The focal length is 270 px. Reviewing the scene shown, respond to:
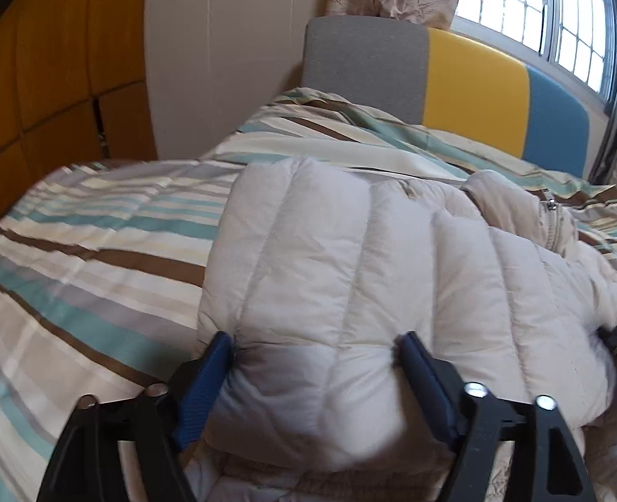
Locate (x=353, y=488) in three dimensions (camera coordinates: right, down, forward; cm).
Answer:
(2.0, 11.2, 9.0)

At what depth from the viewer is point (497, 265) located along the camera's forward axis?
0.131 m

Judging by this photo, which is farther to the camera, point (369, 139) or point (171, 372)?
point (369, 139)

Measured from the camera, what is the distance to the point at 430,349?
108 mm

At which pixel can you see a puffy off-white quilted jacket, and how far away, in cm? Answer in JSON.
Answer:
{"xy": [339, 246], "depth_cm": 12.8}

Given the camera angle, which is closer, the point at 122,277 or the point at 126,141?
the point at 122,277

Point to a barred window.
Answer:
(535, 14)

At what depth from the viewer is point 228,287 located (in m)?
0.117

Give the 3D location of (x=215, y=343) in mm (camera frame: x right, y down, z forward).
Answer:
(-36, 34, 94)

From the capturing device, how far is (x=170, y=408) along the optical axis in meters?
0.064

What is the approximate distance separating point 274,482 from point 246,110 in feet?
4.321

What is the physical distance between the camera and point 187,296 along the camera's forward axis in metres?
0.174

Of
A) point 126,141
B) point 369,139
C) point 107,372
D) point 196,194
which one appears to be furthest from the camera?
point 126,141

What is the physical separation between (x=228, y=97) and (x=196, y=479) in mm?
1354

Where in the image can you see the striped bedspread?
[76,237]

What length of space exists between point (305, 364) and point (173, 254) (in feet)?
0.526

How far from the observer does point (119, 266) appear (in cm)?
19.3

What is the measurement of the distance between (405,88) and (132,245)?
79.0cm

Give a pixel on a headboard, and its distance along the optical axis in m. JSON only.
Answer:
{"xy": [473, 79], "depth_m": 0.594}

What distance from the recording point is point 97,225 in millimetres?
239

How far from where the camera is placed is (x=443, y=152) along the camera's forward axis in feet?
2.110
